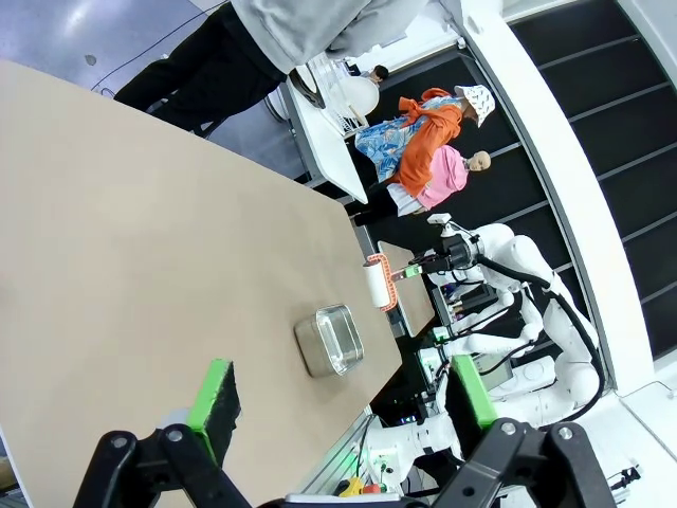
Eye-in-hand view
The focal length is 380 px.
Q1. The table located at (x=127, y=232) or the spot at (x=407, y=48), which one's closer?
A1. I'd say the table located at (x=127, y=232).

Q2. From where this photo was taken, how far away is the spot at (x=589, y=280)? In m, please.
A2. Somewhere near 3.32 metres.

Q3. Is the spot at (x=572, y=151) less than 5 metres away from where the picture was taken?
A3. yes

Q4. The spot at (x=629, y=204) or the spot at (x=243, y=179): which one is nearer the camera?
A4. The spot at (x=243, y=179) is nearer the lens.

